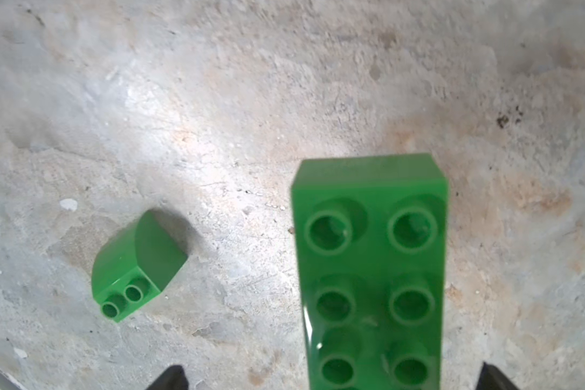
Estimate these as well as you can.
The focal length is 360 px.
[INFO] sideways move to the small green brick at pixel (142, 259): left by 86 mm
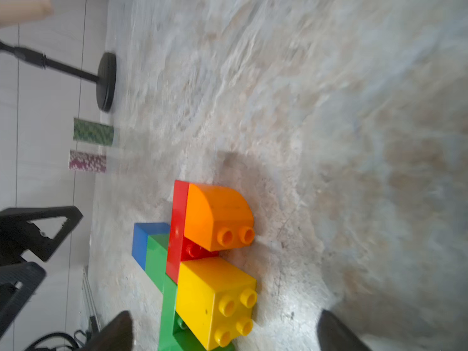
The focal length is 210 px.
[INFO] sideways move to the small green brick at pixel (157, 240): left by 55 mm
